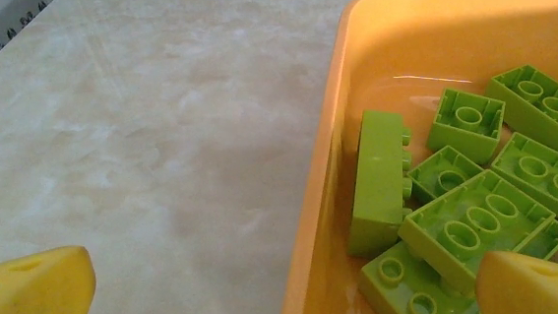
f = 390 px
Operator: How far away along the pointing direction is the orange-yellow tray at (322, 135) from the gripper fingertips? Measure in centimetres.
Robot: 5.5
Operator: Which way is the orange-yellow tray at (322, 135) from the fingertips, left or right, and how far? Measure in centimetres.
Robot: 1.4 to the right
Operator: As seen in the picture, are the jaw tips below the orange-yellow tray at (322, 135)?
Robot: yes
